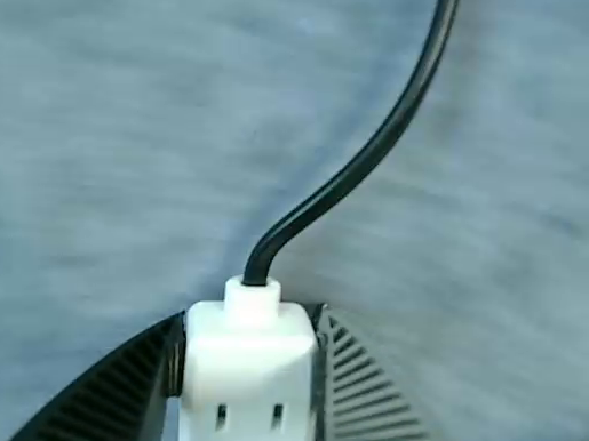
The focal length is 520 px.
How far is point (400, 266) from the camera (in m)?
0.124
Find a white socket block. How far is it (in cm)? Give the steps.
Pixel: (247, 416)
Endpoints: (180, 395), (311, 401)
Size in the image = sqrt((311 - 180)^2 + (401 - 395)^2) = 131 px
Real size: about 3.1 cm
Depth = focal length * real size / size in the image = 520 * 3.1 / 131 = 12.3 cm
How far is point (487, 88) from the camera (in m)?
0.106
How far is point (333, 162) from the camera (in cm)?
11.6
